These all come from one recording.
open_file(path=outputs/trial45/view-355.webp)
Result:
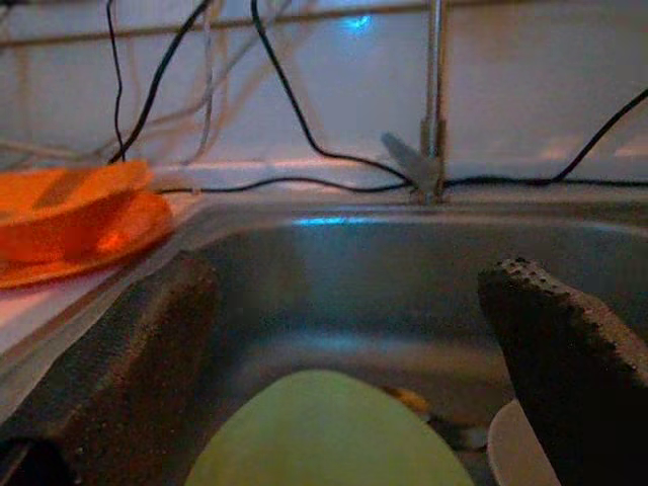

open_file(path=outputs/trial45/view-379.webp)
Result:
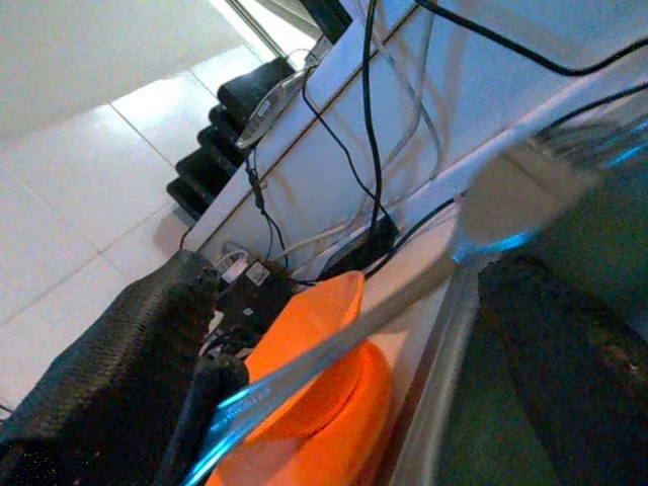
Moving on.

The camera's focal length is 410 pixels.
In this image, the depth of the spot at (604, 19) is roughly thirty-four centimetres.
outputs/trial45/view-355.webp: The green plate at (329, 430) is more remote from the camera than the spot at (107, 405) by thirty-two centimetres.
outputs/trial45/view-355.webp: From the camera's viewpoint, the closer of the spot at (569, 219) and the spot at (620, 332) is the spot at (620, 332).
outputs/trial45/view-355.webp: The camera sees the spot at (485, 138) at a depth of forty-eight centimetres.
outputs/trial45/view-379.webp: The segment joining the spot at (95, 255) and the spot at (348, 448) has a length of seventy-three centimetres.
